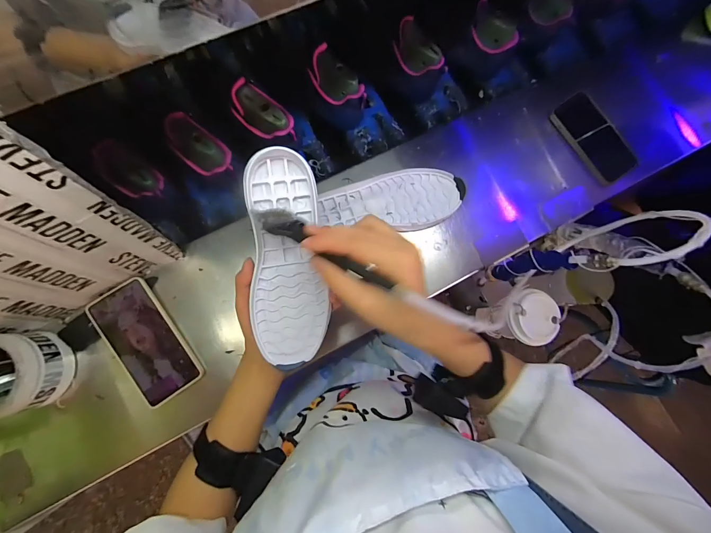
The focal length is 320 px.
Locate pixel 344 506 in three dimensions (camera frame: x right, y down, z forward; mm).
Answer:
(-8, 177, 235)

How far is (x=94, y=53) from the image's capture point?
41.4 centimetres

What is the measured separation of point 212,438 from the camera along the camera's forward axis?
34.6cm

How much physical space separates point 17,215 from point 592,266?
548 mm

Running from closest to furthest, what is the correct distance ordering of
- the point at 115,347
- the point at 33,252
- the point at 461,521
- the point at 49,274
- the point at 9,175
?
1. the point at 461,521
2. the point at 9,175
3. the point at 33,252
4. the point at 49,274
5. the point at 115,347

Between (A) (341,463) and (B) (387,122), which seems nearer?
(A) (341,463)

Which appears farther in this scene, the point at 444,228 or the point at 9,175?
the point at 444,228

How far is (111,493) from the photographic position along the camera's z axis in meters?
1.077

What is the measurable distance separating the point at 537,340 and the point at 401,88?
483 mm

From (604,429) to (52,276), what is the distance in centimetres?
57.0

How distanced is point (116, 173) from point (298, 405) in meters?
0.440

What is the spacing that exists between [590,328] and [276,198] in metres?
0.954

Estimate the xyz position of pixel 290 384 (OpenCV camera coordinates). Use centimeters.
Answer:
(-11.3, 20.4, 55.0)

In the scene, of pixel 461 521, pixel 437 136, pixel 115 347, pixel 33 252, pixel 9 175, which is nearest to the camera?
pixel 461 521

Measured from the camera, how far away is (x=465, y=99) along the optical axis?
60.8cm

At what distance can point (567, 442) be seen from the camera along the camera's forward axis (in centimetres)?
25.7

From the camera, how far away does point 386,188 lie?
509 mm

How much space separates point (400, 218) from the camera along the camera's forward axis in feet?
1.650

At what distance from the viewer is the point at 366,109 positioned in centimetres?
57.7

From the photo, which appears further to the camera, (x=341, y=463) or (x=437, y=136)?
(x=437, y=136)

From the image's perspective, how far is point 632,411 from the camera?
1.292m

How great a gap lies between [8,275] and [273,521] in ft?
1.177

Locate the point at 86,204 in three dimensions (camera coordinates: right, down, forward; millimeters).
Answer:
(-255, -59, 302)
